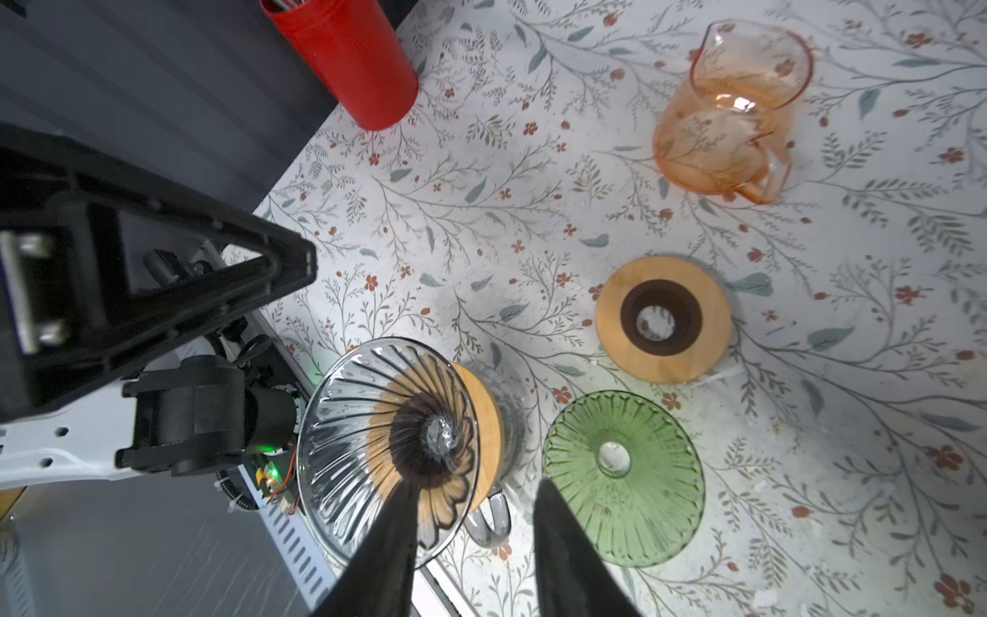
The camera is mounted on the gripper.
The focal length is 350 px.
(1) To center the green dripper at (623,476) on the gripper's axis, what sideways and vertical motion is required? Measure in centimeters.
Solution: Right 12.0 centimeters / down 15.5 centimeters
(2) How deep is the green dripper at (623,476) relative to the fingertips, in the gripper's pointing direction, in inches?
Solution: About 4.9 inches
